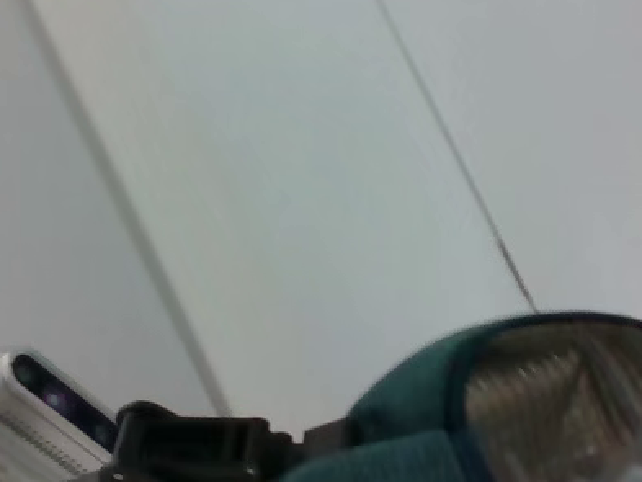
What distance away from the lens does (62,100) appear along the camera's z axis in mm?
1390

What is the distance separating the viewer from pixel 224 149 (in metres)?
0.991

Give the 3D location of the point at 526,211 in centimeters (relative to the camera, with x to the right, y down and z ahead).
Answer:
(13.6, -2.0, 66.0)

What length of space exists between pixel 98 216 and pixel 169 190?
0.248 m

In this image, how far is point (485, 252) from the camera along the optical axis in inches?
28.16

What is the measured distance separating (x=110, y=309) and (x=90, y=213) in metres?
0.140

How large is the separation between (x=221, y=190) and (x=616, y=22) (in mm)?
580

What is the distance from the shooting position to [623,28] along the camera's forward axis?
1.750 feet

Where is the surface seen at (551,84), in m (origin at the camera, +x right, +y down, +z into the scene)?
(0.137, -0.093, 0.592)

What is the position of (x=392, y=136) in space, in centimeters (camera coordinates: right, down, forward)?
(5.4, -7.9, 74.2)

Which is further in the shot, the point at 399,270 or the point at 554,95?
the point at 399,270

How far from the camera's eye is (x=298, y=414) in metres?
1.149

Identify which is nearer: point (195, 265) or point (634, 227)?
point (634, 227)

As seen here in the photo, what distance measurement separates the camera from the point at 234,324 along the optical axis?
1197mm

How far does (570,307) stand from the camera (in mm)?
668

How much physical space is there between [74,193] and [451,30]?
0.878 meters

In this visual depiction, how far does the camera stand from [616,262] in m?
0.616

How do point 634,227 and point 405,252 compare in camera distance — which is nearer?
point 634,227

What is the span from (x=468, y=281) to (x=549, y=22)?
0.237 m

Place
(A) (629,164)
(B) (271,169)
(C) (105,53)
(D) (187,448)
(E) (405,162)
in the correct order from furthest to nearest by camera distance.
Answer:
(C) (105,53) → (B) (271,169) → (E) (405,162) → (A) (629,164) → (D) (187,448)

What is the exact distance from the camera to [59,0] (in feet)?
4.031

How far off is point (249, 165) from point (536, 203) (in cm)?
38.0

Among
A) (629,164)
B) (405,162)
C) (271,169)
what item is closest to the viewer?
(629,164)
